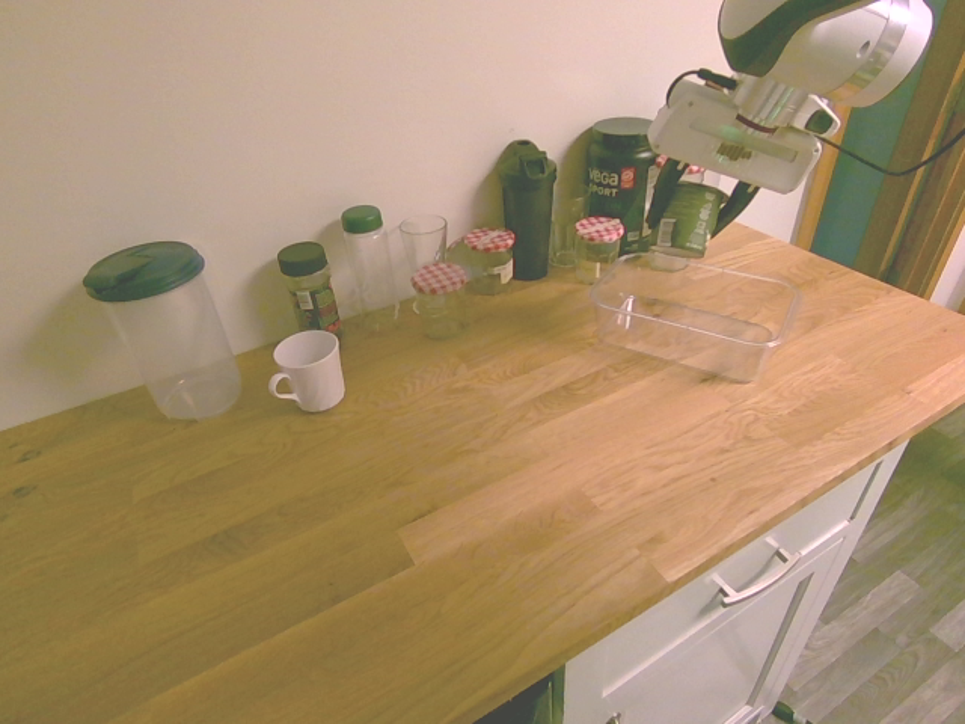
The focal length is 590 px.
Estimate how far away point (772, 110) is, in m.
0.628
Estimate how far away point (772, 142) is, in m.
0.682
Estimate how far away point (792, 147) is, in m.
0.685
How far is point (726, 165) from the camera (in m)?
0.699
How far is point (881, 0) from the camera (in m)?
0.489
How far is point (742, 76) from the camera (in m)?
0.633
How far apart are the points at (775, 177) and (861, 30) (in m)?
0.227
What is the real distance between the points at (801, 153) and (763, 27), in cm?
24.7
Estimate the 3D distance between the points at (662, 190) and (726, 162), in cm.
7.9
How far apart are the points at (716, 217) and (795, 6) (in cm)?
32.9
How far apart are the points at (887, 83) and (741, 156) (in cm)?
17.8
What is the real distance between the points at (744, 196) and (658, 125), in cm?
15.2
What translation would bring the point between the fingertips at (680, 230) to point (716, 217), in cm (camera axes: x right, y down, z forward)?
4.3, -1.3, -1.4
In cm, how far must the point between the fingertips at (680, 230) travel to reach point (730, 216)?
6.2
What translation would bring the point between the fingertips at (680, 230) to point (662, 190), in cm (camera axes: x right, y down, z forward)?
-3.6, -4.1, -3.9
